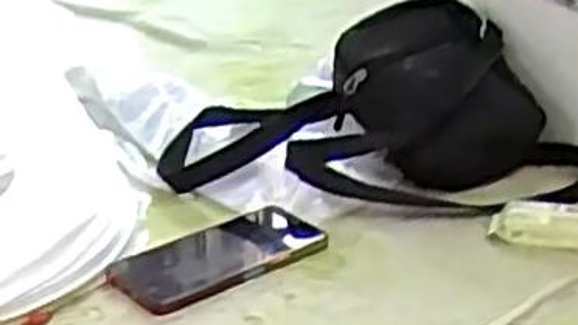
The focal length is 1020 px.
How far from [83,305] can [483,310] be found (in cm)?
29.3

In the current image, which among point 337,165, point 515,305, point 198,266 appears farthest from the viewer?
point 337,165

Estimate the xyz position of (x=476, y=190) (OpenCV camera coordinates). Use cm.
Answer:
(16.6, 2.5, 89.7)

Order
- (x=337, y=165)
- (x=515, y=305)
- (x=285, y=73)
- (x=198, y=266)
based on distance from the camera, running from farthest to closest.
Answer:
(x=285, y=73)
(x=337, y=165)
(x=198, y=266)
(x=515, y=305)

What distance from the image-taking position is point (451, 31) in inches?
36.69

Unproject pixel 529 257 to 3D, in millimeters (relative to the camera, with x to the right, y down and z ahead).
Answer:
(183, 72, 766)

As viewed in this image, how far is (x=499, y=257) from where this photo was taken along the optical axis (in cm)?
76.9

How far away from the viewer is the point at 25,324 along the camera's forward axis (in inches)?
28.86

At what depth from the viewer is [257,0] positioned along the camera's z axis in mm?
1438

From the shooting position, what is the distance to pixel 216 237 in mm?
840

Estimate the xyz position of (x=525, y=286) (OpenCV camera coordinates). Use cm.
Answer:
(17.1, 8.9, 72.3)

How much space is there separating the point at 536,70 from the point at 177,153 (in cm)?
35.1

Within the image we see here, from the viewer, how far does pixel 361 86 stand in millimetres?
936

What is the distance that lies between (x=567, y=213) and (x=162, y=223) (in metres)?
0.338

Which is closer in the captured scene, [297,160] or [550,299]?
[550,299]

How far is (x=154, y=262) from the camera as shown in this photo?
0.809m

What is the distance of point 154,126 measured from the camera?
41.87 inches

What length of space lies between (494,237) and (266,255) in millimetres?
182

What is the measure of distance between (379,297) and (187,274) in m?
0.156

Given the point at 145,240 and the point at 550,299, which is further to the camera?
the point at 145,240

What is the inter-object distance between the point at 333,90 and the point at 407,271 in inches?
9.53

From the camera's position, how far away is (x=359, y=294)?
73.7 centimetres

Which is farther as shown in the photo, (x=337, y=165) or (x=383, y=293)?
(x=337, y=165)
